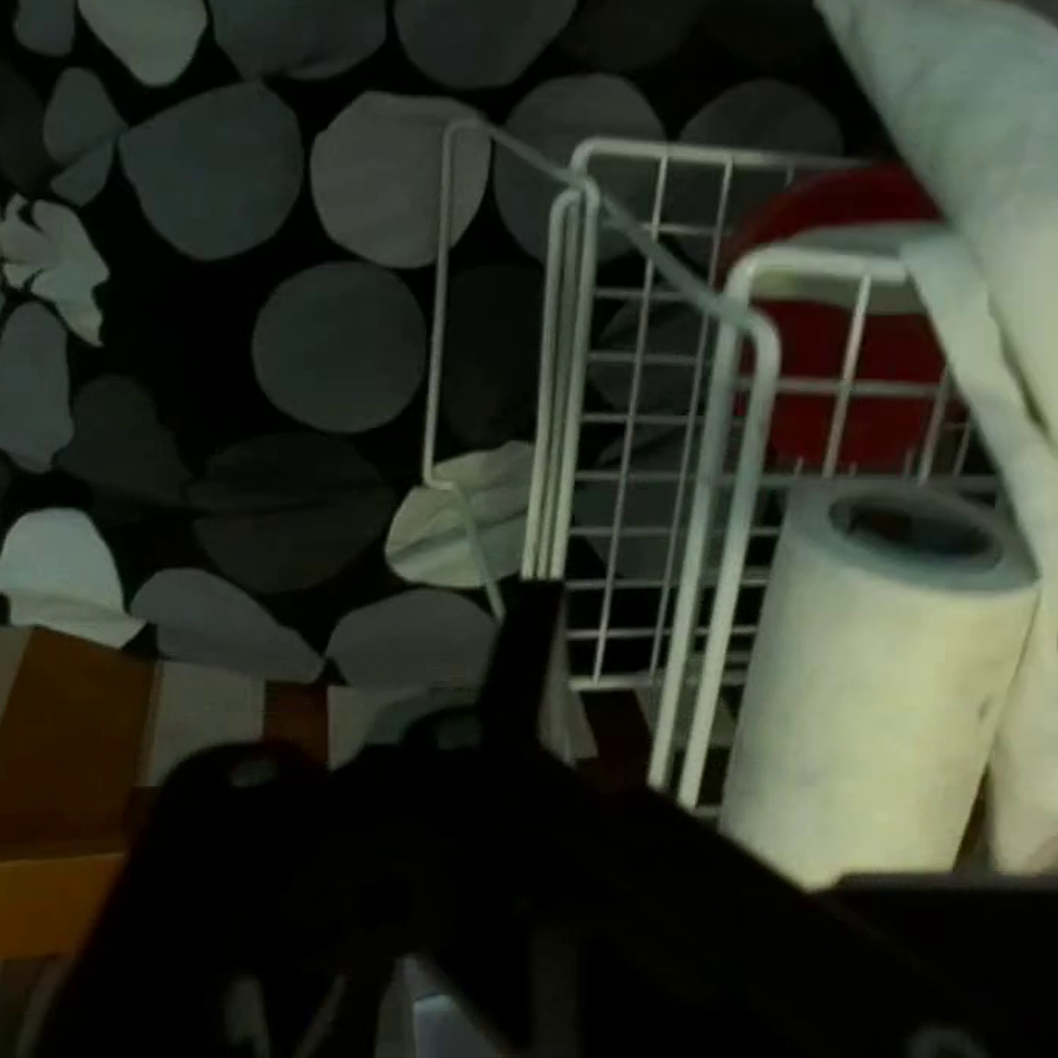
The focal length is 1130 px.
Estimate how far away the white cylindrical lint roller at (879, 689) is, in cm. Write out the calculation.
Real size ≈ 5.8 cm
Opposite edges: (753, 659), (997, 718)
Size in the image = √((997 − 753)² + (718 − 659)²) = 251 px
Distance from the camera = focal length × real size ÷ size in the image = 1130 × 5.8 ÷ 251 = 26.1 cm
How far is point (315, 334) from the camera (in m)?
0.59
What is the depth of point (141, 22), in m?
0.53
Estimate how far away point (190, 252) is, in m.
0.57
